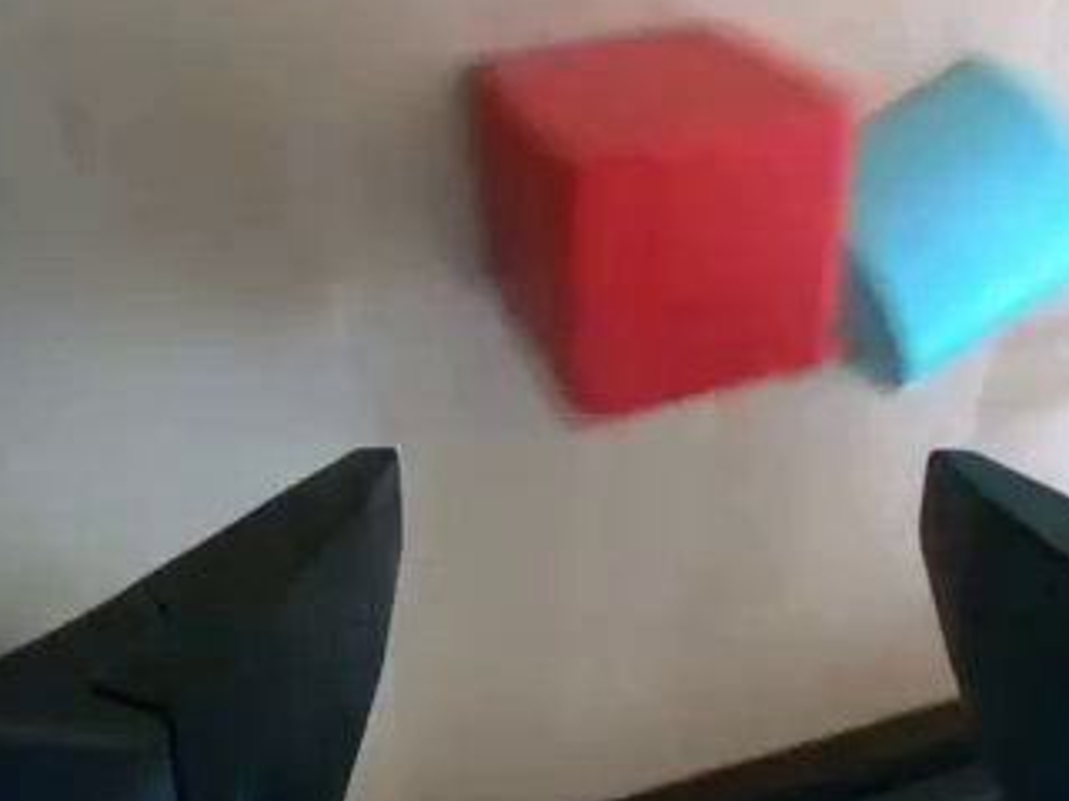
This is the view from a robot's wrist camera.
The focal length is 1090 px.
Does the red block at (663, 141) surpass 0.08 m in width? Write 1 for yes and 0 for no.
0
Which lies at a shorter distance from the camera: the red block at (663, 141) or the blue block at (980, 225)?
the red block
